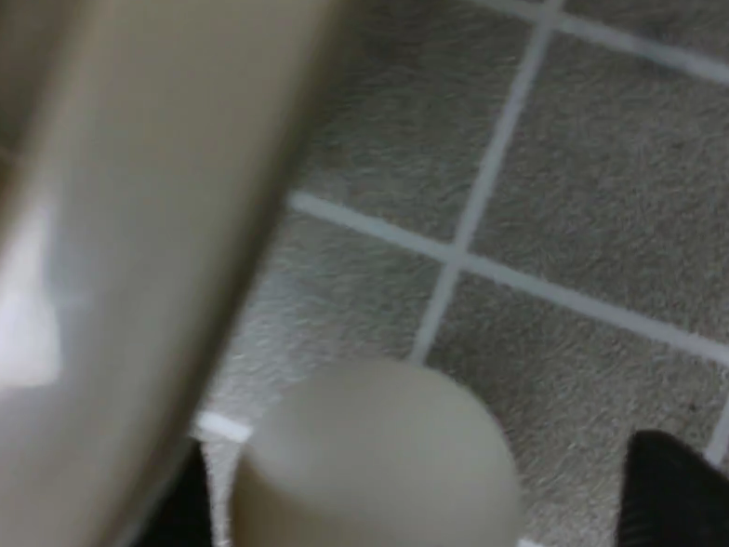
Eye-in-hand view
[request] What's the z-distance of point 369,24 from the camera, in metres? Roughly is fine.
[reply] 0.14 metres
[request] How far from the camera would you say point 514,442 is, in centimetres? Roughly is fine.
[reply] 14 centimetres
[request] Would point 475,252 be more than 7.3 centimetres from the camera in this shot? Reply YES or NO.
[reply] YES
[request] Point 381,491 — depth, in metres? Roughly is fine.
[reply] 0.10 metres
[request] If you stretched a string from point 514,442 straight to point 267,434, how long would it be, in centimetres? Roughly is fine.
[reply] 5 centimetres
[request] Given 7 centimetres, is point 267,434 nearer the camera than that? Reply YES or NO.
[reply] NO
